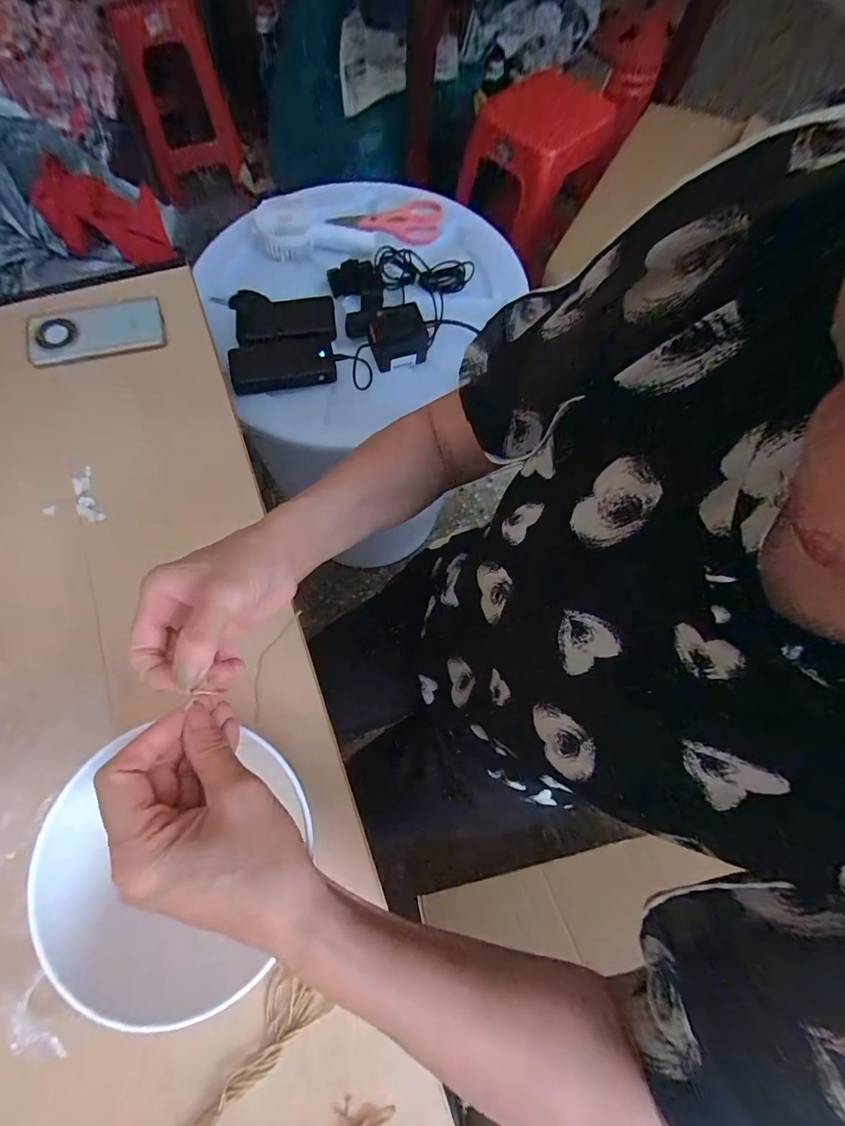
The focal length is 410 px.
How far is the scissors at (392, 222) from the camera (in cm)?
71.2
